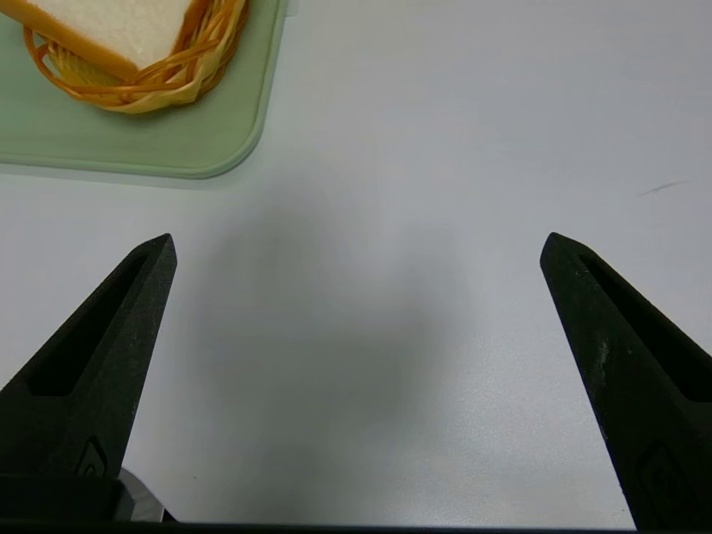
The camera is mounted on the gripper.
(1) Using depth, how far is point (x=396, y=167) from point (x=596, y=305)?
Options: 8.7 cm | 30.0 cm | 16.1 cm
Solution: 16.1 cm
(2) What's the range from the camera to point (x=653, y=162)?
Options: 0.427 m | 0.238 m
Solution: 0.238 m
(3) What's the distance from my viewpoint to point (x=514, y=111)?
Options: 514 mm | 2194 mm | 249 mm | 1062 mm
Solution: 249 mm
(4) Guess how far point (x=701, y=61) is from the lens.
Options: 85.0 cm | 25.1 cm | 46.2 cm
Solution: 25.1 cm
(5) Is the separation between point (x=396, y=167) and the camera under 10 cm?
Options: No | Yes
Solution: No
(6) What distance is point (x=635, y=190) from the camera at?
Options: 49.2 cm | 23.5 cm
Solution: 23.5 cm
